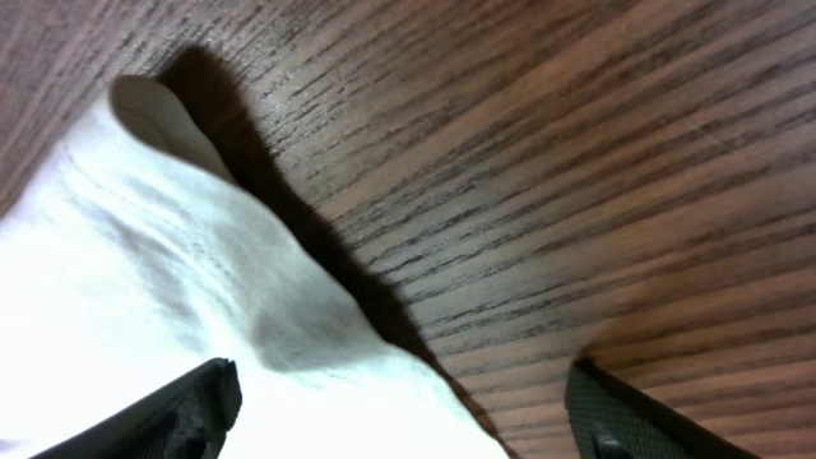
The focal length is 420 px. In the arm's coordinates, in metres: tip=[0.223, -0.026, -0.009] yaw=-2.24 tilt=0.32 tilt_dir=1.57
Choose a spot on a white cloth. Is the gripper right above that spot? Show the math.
White cloth: at (160, 278)
Where the gripper would land: (413, 347)
Offset right in the image ≈ -0.060 m
Offset up in the image ≈ 0.018 m
Image right, in the arm's axes = (cos(yaw), sin(yaw)) = (cos(-2.24), sin(-2.24)) = (-0.620, -0.784)
Image up, in the arm's axes = (-sin(yaw), cos(yaw)) = (0.784, -0.620)
Move = offset right × image right + offset up × image up = -0.060 × (-0.620, -0.784) + 0.018 × (0.784, -0.620) = (0.051, 0.036) m
New position = tip + move = (0.223, -0.026) + (0.051, 0.036) = (0.274, 0.010) m
Distance to move = √(0.051² + 0.036²) = 0.062 m
Lined up (within 0.02 m)? 0.062 ≥ 0.02, so no
